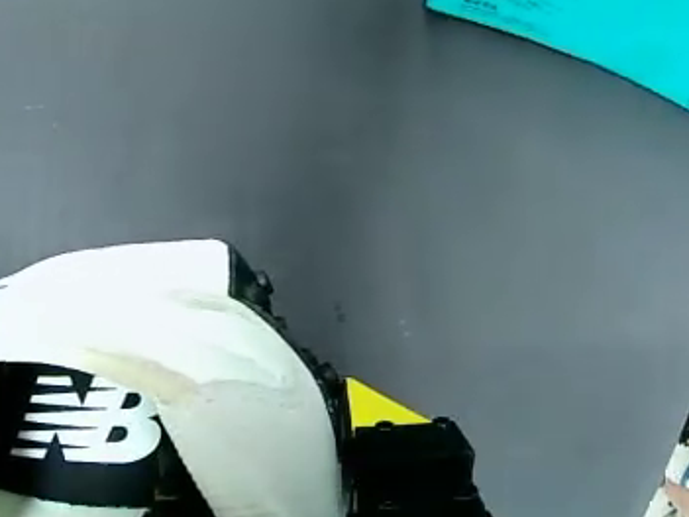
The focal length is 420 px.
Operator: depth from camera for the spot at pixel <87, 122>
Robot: Approximately 0.179 m.
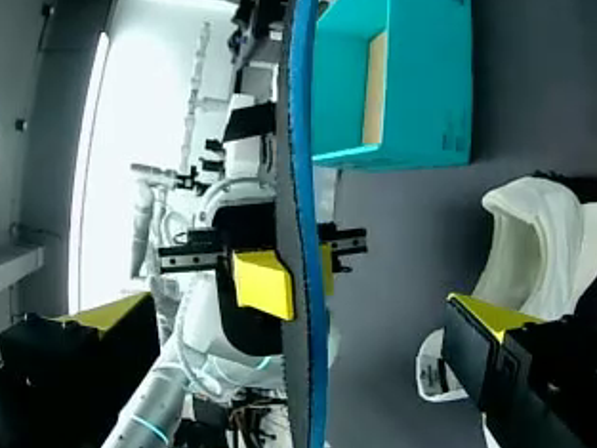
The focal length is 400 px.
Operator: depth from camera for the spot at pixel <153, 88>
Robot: Approximately 4.423 m.
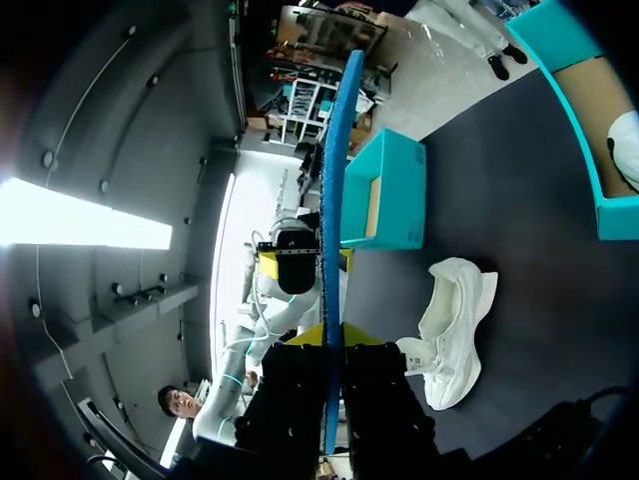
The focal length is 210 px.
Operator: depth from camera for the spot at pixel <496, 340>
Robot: Approximately 0.247 m.
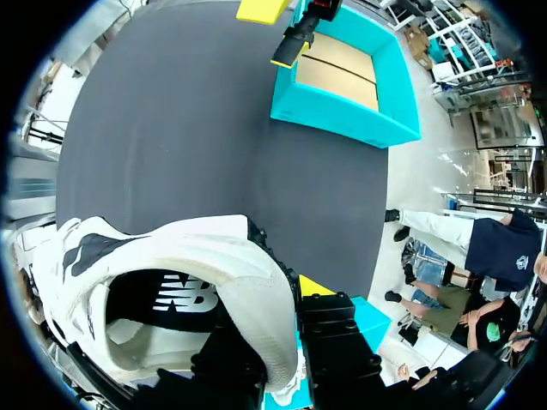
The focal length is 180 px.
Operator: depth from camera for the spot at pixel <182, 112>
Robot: Approximately 0.306 m.
